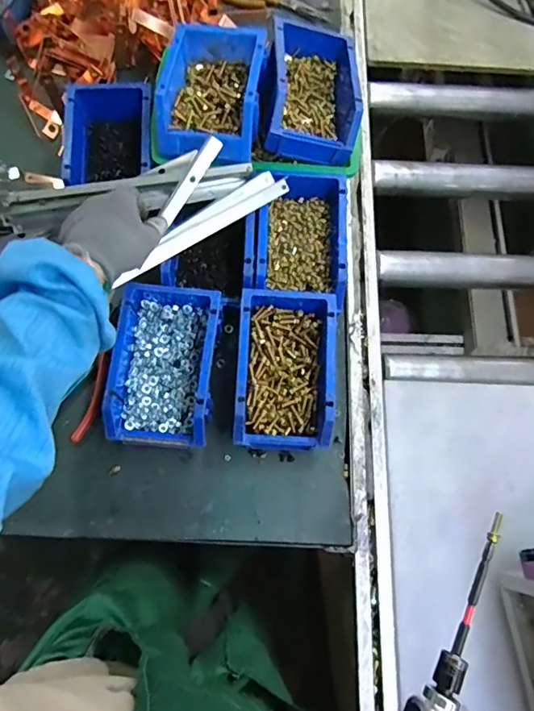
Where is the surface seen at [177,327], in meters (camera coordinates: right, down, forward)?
(-0.098, -0.031, 0.514)

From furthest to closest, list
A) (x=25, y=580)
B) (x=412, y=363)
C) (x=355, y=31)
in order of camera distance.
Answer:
1. (x=25, y=580)
2. (x=355, y=31)
3. (x=412, y=363)

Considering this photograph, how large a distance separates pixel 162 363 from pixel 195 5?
56.1 cm

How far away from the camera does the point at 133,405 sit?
0.483 m

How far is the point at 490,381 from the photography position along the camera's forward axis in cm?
57.9

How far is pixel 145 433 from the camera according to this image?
48.0 cm

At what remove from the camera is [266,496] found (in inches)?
19.76

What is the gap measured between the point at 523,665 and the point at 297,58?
719 millimetres

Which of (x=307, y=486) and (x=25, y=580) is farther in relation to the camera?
(x=25, y=580)

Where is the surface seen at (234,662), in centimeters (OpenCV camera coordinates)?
(-2.9, 27.3, 41.7)

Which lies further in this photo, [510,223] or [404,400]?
[510,223]

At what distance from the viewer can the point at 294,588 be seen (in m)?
1.086

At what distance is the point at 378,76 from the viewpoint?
721mm

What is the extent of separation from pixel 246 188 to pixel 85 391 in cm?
29.0

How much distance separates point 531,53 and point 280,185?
559 mm

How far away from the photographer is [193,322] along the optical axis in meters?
0.518

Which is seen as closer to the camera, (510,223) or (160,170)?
(160,170)

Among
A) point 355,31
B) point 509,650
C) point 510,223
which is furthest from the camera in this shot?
point 510,223

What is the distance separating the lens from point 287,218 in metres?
0.567

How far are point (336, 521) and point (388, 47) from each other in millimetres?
705

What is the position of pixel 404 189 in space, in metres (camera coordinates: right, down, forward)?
(0.203, -0.245, 0.692)

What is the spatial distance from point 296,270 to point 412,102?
39.5cm

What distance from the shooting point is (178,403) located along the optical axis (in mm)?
496
